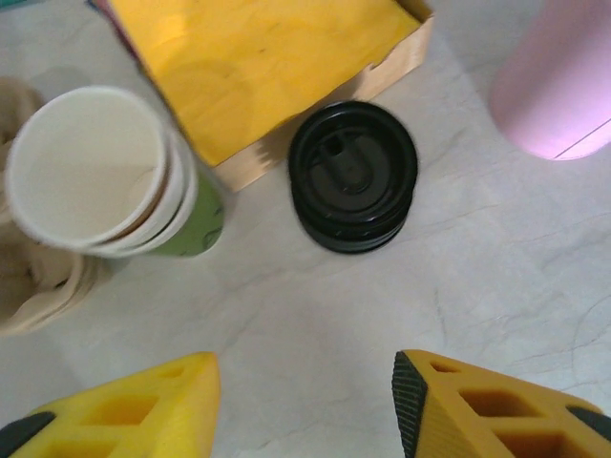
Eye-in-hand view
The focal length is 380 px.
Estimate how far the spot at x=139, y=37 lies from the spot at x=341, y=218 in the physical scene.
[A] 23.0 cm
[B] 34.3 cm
[A]
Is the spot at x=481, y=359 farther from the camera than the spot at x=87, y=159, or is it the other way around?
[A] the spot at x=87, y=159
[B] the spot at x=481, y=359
[B]
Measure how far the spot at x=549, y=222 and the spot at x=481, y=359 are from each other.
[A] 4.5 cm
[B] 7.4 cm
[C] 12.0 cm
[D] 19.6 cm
[C]
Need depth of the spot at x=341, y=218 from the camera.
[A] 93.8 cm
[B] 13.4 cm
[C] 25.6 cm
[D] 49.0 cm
[C]
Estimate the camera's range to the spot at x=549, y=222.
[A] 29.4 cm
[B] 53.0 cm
[A]
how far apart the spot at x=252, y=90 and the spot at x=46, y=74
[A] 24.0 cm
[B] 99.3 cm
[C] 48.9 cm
[A]
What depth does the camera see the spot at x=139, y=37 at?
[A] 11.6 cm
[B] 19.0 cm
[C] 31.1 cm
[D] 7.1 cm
[C]
